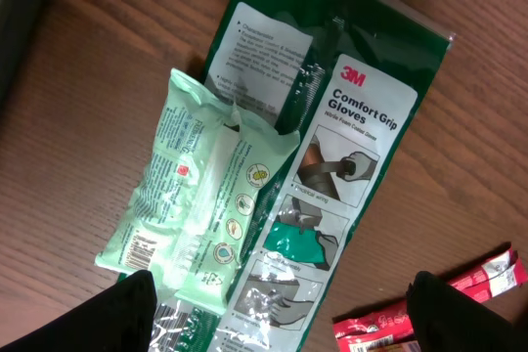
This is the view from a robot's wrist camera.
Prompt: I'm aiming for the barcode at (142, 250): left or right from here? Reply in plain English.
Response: Pretty sure it's left.

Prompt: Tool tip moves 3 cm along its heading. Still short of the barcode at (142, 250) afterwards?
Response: Yes

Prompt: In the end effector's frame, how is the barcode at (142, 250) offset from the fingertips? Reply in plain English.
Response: It's 7.9 cm left, 4.7 cm down and 7.4 cm forward.

